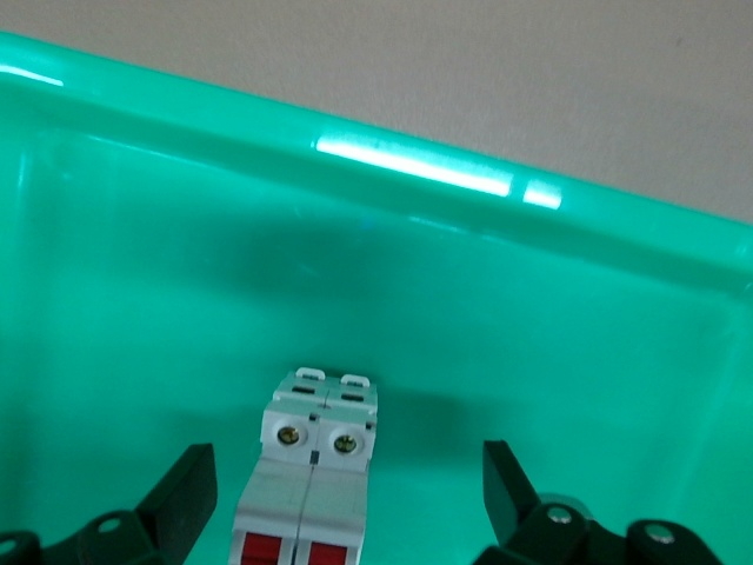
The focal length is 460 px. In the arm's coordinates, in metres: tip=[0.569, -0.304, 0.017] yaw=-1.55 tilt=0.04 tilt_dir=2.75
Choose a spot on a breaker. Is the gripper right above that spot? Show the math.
Breaker: at (308, 477)
Going straight down, the gripper lands at: (349, 450)
Gap right in the picture ≈ -0.010 m
Gap up in the picture ≈ 0.005 m, after correcting for the viewing angle (in raw pixels, the point is below the landing spot)
Picture right, in the arm's axes = (cos(yaw), sin(yaw)) = (cos(-1.55), sin(-1.55)) = (0.021, -1.000)
Picture up, in the arm's axes = (-sin(yaw), cos(yaw)) = (1.000, 0.021)
Move = gap right × picture right + gap up × picture up = -0.010 × (0.021, -1.000) + 0.005 × (1.000, 0.021) = (0.005, 0.010) m
New position = tip + move = (0.569, -0.304) + (0.005, 0.010) = (0.574, -0.294) m
Distance to move = √(0.005² + 0.010²) = 0.011 m
Lined up (within 0.02 m)? 0.011 < 0.02, so yes
